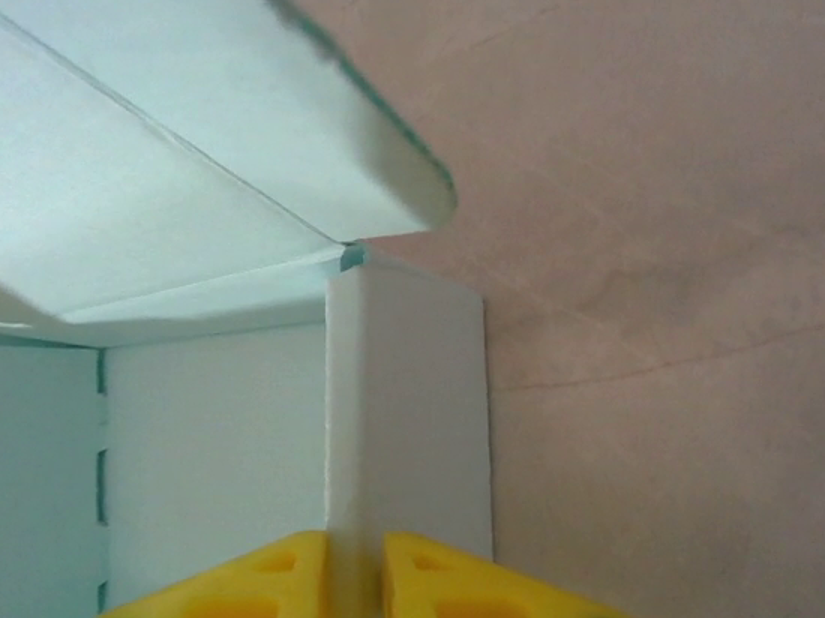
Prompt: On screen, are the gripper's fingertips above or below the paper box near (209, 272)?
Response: In the image, the gripper's fingertips are below the paper box near (209, 272).

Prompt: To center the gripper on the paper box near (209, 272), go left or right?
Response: From what I can see, left.

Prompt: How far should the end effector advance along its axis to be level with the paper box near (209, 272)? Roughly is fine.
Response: 4 centimetres forward.

